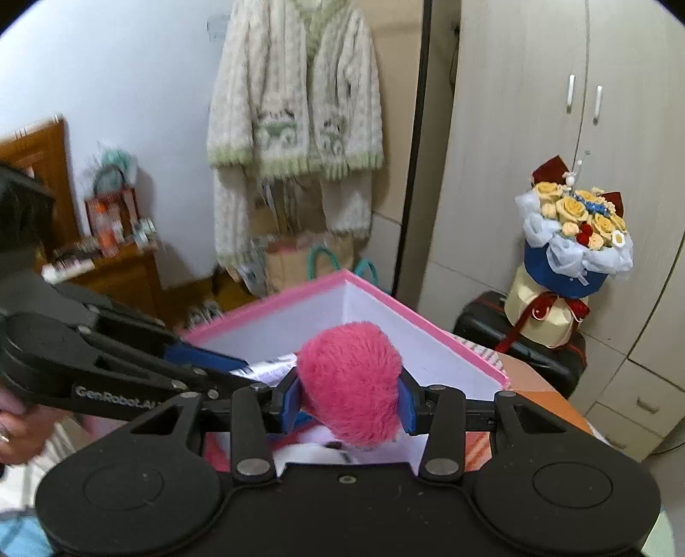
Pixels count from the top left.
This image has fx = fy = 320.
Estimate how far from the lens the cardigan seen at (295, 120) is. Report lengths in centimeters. 77.8cm
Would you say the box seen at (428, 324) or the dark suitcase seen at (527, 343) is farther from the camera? the dark suitcase
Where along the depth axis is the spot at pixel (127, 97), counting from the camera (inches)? 33.6in
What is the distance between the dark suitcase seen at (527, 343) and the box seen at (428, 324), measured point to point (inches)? 19.8in
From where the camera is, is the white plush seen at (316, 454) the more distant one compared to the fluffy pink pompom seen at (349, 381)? yep
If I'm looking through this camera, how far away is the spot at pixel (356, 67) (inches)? 30.9in
